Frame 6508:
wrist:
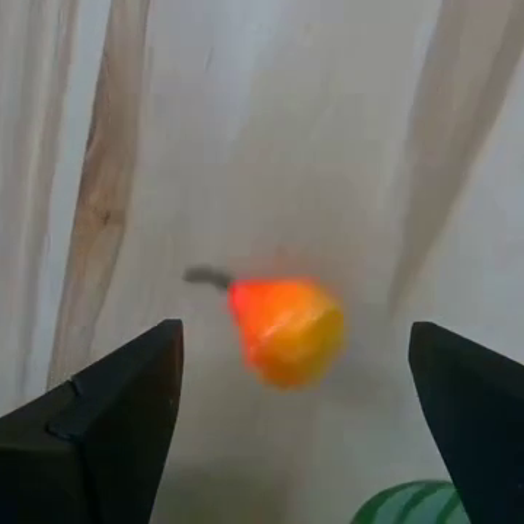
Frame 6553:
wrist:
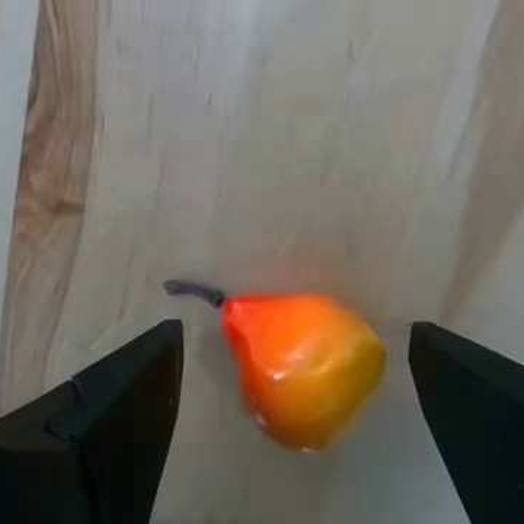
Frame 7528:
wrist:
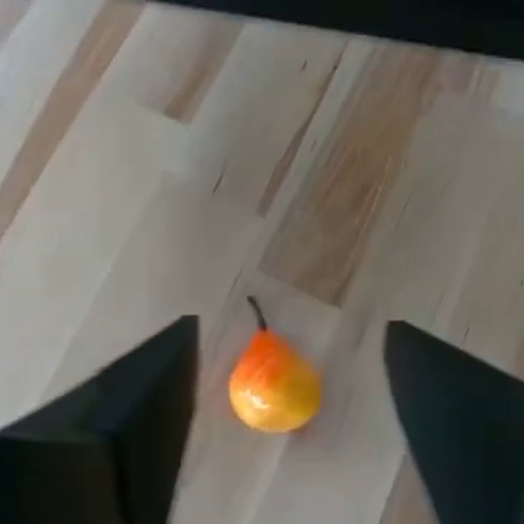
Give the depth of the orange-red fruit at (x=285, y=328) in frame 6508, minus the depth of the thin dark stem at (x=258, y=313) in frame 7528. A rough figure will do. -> -2 inches
